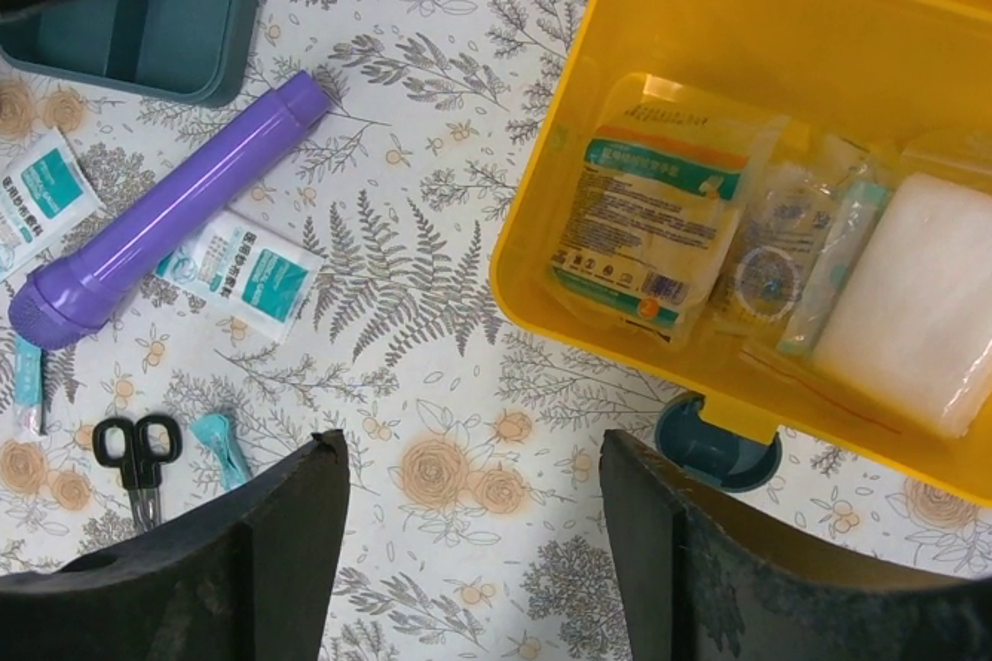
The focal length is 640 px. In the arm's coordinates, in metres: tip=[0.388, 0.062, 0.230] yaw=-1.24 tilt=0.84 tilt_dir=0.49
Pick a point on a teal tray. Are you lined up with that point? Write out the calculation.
Teal tray: at (158, 48)
Where the gripper would land, going straight down: (545, 377)
Gap right in the picture: about -0.240 m
Gap up in the picture: about 0.205 m
Picture right, in the arm's axes = (cos(yaw), sin(yaw)) = (cos(-1.24), sin(-1.24)) = (0.325, -0.946)
Picture up, in the arm's axes = (-sin(yaw), cos(yaw)) = (0.946, 0.325)
Move = gap right * picture right + gap up * picture up = -0.240 * (0.325, -0.946) + 0.205 * (0.946, 0.325) = (0.116, 0.294) m
Target = tip + move = (0.388, 0.062) + (0.116, 0.294) = (0.504, 0.356) m
Distance to move = sqrt(0.116^2 + 0.294^2) = 0.316 m
Lined up (within 0.02 m)? 0.316 >= 0.02, so no
